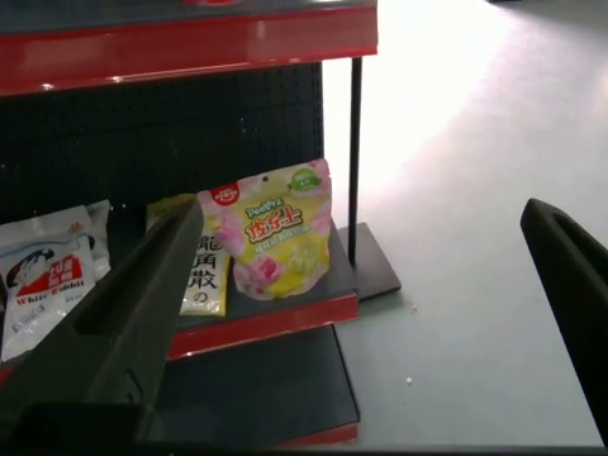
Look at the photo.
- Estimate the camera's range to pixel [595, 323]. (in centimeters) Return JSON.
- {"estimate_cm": 8.5}
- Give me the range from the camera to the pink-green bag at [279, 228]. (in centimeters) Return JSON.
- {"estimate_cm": 58.6}
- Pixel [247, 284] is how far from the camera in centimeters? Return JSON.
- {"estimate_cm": 63.6}
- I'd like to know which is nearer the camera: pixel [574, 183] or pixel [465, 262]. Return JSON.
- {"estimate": "pixel [465, 262]"}
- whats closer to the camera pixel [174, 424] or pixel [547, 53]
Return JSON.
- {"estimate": "pixel [174, 424]"}
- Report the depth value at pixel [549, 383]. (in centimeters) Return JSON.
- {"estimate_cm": 114.1}
